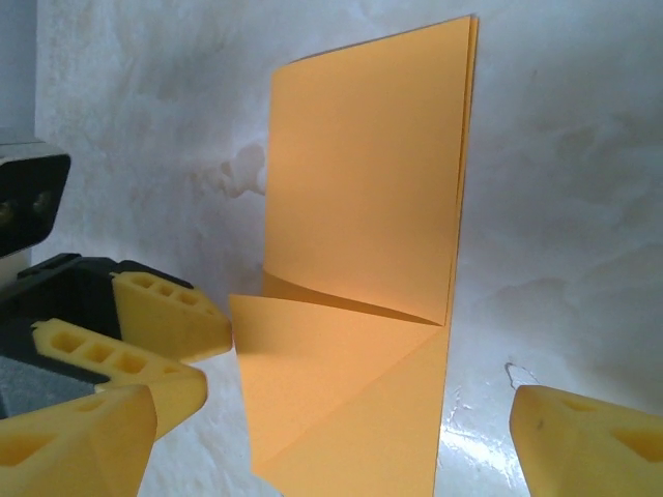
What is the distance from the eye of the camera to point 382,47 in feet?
0.492

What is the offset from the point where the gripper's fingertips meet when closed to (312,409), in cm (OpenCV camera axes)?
(-0.9, 3.3, 8.3)

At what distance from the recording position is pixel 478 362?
126 millimetres

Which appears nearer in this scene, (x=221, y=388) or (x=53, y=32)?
(x=221, y=388)

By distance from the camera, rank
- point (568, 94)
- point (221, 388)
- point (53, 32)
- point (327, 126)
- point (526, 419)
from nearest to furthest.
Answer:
1. point (526, 419)
2. point (568, 94)
3. point (327, 126)
4. point (221, 388)
5. point (53, 32)

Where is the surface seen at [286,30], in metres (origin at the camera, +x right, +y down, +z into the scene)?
(-0.021, -0.103, 0.188)

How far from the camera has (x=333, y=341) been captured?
0.166 metres

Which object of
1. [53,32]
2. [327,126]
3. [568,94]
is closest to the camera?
[568,94]

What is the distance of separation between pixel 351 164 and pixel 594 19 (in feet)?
0.283

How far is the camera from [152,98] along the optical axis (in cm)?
28.9

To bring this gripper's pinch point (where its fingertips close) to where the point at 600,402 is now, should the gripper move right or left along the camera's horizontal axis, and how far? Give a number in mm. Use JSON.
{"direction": "right", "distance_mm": 53}

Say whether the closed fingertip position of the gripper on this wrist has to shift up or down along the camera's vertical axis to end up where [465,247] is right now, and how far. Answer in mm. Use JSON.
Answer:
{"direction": "up", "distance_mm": 37}

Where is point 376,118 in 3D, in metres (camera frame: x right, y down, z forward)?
(0.017, -0.050, 0.152)

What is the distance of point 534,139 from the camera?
11.4 centimetres

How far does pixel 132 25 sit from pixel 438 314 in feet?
1.083

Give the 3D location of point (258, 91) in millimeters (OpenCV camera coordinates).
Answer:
(-37, -81, 203)

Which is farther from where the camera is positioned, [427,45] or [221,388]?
[221,388]

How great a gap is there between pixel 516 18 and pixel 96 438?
147mm

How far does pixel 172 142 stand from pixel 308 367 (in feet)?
0.590

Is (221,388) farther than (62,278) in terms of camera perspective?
Yes

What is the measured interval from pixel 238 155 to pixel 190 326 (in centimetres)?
9.1

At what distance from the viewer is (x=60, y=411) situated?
7.7 cm

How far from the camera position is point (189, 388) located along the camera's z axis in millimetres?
152

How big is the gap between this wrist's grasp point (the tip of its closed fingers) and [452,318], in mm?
56

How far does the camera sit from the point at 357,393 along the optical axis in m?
0.159

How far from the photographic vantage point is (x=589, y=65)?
0.343 feet

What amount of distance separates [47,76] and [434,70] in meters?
0.565
